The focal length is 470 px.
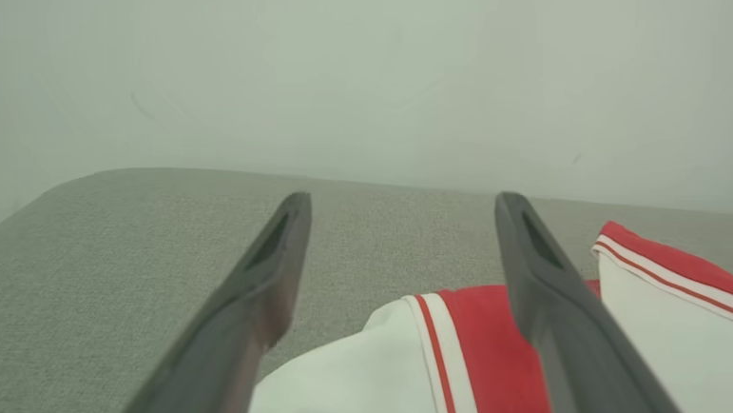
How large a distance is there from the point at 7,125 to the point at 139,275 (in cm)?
42.4

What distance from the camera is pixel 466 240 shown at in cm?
37.4

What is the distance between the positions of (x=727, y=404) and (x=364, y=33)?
1.551 feet

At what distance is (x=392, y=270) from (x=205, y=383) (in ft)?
0.88

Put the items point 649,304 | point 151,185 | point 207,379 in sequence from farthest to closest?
point 151,185
point 649,304
point 207,379

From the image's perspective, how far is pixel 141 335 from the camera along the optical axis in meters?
0.27

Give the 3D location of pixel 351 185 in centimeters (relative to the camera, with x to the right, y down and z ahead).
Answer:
(-1.6, -2.2, 45.9)

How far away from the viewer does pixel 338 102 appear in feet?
1.84

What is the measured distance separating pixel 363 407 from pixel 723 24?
0.61 metres

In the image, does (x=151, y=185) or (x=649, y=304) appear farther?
(x=151, y=185)

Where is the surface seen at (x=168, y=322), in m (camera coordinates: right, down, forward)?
(-0.119, 0.069, 0.282)

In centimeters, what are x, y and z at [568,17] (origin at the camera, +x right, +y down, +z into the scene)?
(23.5, -22.2, 50.9)

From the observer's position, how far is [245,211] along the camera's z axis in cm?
39.8

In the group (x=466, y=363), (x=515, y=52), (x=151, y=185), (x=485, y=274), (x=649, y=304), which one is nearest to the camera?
(x=466, y=363)

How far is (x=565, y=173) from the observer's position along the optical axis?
598mm

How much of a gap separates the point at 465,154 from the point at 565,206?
0.17 metres

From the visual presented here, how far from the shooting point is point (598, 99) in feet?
1.81

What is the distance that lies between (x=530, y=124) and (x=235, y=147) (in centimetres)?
37.8

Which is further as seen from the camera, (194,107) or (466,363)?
(194,107)

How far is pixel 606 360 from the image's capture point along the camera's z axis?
6.4 centimetres

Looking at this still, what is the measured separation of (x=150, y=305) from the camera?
29.4 cm

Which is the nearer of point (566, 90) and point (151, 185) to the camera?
point (151, 185)

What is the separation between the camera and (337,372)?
21.4 cm
